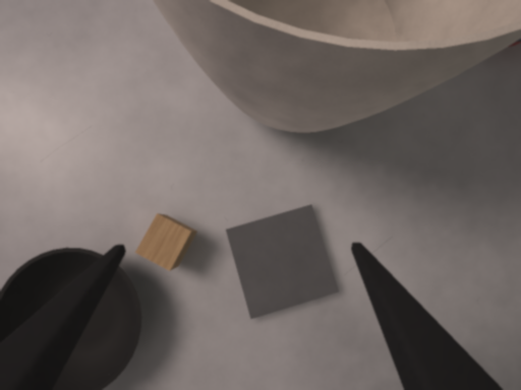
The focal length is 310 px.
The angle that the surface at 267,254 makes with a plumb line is 90 degrees.
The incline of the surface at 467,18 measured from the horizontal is 80 degrees.
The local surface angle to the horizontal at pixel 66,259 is 54 degrees.
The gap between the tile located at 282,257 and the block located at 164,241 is 23mm.
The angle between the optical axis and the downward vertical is 6 degrees.
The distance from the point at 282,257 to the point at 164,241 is 91mm.
